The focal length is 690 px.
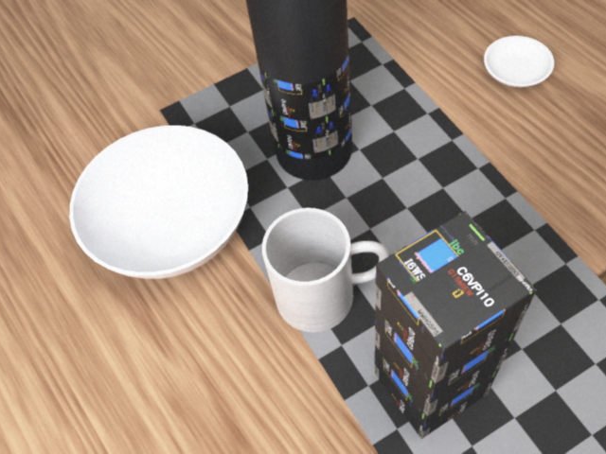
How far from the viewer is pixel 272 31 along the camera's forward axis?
587 millimetres

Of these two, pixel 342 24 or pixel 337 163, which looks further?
pixel 337 163

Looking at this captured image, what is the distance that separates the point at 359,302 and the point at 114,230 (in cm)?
27.0

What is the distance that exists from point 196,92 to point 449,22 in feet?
1.088

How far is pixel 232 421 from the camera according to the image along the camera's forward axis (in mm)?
636

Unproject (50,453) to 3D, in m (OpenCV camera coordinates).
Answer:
(-0.230, 0.207, 0.635)

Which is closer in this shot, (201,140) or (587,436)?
(587,436)

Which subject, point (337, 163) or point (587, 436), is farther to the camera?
point (337, 163)

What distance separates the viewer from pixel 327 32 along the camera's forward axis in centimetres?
59.1

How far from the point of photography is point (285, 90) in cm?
64.6

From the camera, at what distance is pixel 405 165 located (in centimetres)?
76.6

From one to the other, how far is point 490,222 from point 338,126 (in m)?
0.189

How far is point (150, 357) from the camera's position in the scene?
26.59 inches

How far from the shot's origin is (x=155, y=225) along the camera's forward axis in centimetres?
74.8

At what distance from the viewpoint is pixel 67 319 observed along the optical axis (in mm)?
704

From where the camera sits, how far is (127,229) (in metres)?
0.745

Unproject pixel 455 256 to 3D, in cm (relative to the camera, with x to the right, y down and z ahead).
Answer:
(10.1, 2.0, 45.6)

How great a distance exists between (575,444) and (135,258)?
45.7 centimetres

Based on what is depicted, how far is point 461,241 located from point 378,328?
118 mm

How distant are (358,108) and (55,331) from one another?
0.415 metres

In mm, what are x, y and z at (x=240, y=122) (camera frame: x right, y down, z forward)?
(-73, -124, 818)
